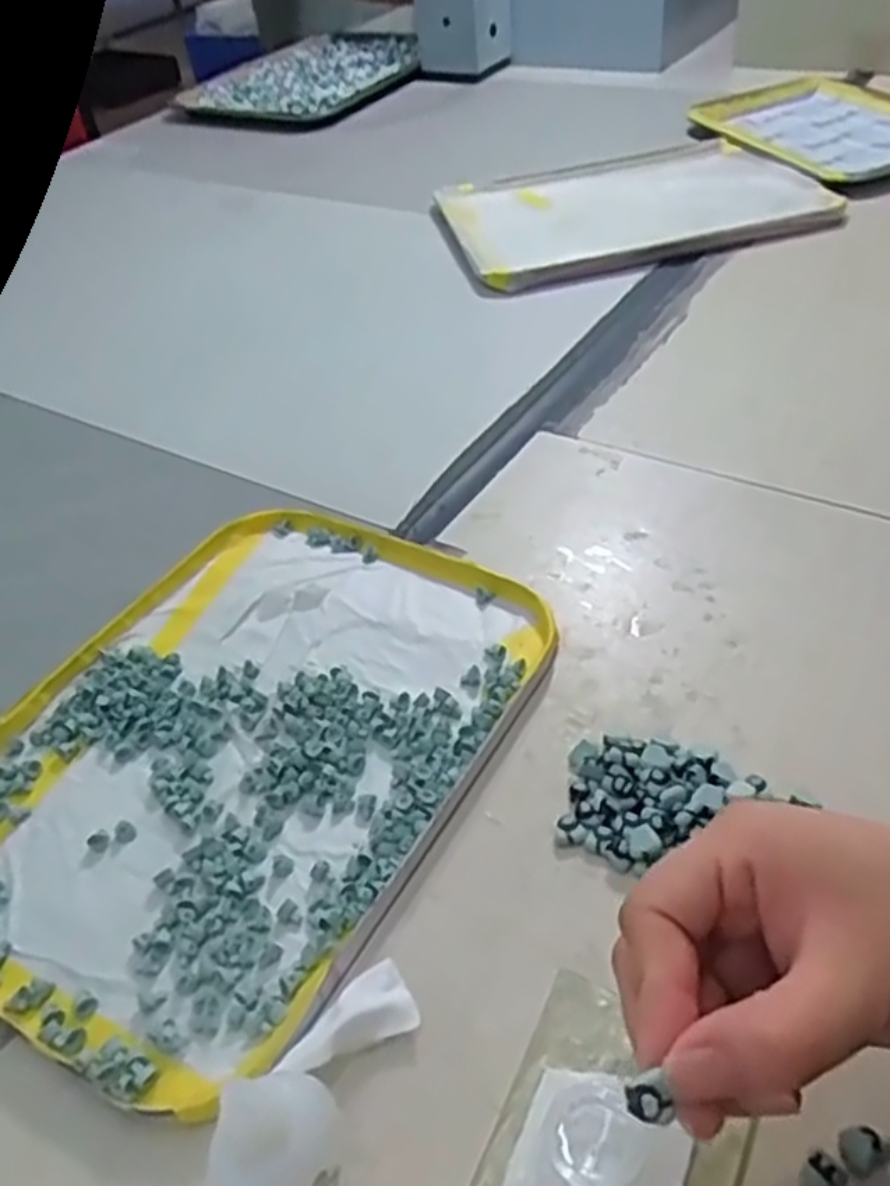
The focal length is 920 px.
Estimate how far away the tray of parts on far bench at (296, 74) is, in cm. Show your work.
Edge pixels: (203, 118), (411, 34)
Actual span ≈ 30.1 cm
Span in pixels = √((411 - 203)² + (118 - 34)²) = 224 px
Distance from the camera = focal length × actual span / span in pixels = 920 × 30.1 / 224 = 123.6 cm
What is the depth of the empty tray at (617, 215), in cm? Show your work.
Edge pixels: (466, 263), (842, 196)
Actual span ≈ 33.6 cm
Span in pixels = √((842 - 466)² + (263 - 196)²) = 382 px
Distance from the camera = focal length × actual span / span in pixels = 920 × 33.6 / 382 = 80.9 cm
